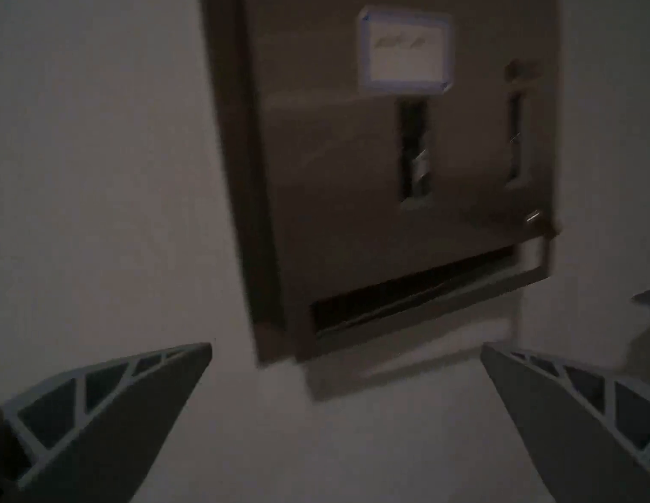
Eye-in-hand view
Of the surface at 614,225 and the surface at 242,74, the shallower in depth is the surface at 242,74.
Relative to the camera, the surface at 227,331 sits at a depth of 36.4cm.
The distance separating the surface at 242,74 and the surface at 614,225 is roughly 70.0cm.
The surface at 54,56 lies at roughly 23.9cm from the camera.
